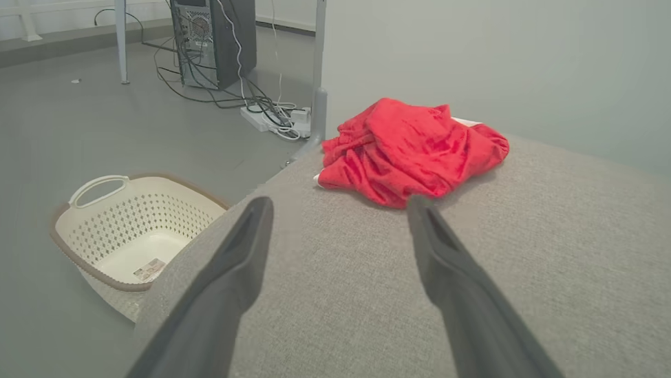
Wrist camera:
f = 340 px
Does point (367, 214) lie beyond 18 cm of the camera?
Yes
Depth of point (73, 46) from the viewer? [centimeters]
Approximately 195.6 cm
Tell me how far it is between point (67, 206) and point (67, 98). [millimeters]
Approximately 1118 mm
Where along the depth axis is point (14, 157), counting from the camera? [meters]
Approximately 1.056 m
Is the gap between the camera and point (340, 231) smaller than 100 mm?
No
